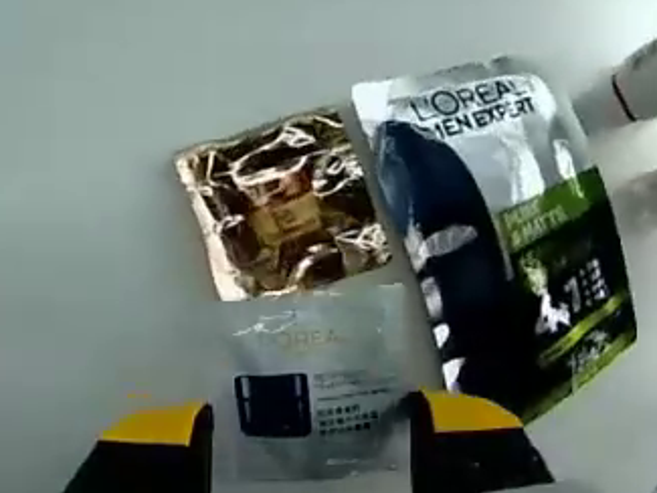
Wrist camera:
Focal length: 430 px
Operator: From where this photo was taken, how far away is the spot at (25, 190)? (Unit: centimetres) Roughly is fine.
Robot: Roughly 13 cm
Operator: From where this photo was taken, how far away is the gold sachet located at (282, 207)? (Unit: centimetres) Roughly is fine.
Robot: Roughly 15 cm
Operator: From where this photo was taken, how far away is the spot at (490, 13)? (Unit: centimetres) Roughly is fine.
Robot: Roughly 18 cm
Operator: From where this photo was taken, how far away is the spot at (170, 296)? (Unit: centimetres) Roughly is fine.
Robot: Roughly 14 cm
